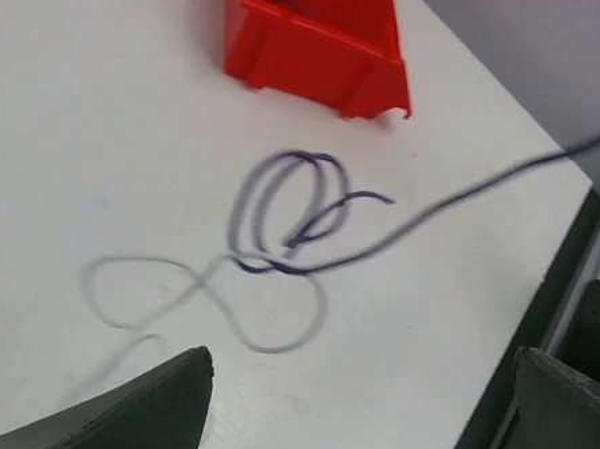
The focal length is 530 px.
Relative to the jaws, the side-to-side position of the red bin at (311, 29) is 0.041 m left.
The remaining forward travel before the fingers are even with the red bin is 0.329 m.
